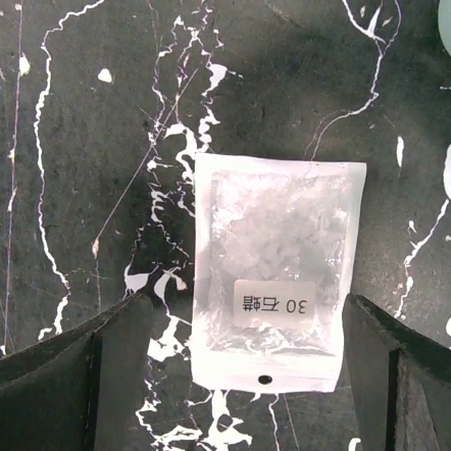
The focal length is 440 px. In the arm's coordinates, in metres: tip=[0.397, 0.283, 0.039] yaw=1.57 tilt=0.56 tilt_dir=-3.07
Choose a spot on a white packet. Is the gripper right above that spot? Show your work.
White packet: at (278, 208)
Where the gripper would land: (248, 282)
Gap right in the image ≈ 0.011 m
Gap up in the image ≈ 0.027 m
Image right, in the arm's axes = (cos(yaw), sin(yaw)) = (cos(1.57), sin(1.57)) = (0.001, 1.000)
Image up, in the arm's axes = (-sin(yaw), cos(yaw)) = (-1.000, 0.001)
Move = gap right * image right + gap up * image up = 0.011 * (0.001, 1.000) + 0.027 * (-1.000, 0.001) = (-0.027, 0.011) m
Target = tip + move = (0.397, 0.283) + (-0.027, 0.011) = (0.370, 0.294) m
Distance to move = sqrt((-0.027)^2 + 0.011^2) = 0.029 m
Lined up (within 0.02 m)? 0.029 >= 0.02, so no
